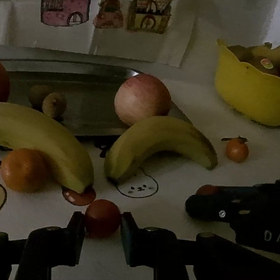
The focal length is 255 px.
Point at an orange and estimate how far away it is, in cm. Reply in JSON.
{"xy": [23, 169], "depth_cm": 17.7}
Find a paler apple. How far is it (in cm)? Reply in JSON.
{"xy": [141, 99], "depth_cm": 25.5}
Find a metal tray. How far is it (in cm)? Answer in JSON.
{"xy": [93, 83], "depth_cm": 38.5}
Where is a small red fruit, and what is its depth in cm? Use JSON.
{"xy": [102, 218], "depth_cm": 15.2}
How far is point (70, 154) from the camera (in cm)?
19.4
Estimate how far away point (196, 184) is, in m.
0.241
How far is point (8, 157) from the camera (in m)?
0.179
